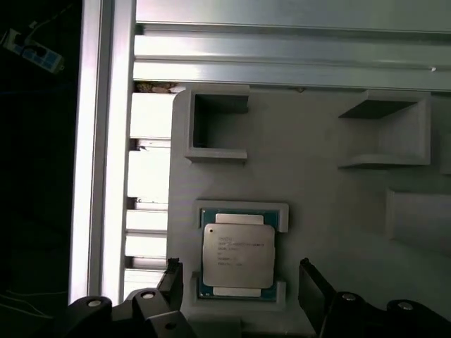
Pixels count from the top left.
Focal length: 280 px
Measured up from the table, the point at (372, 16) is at 0.00 metres.
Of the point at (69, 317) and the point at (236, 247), the point at (236, 247) is lower.
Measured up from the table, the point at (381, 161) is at 0.04 metres.
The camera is 0.18 metres above the table.
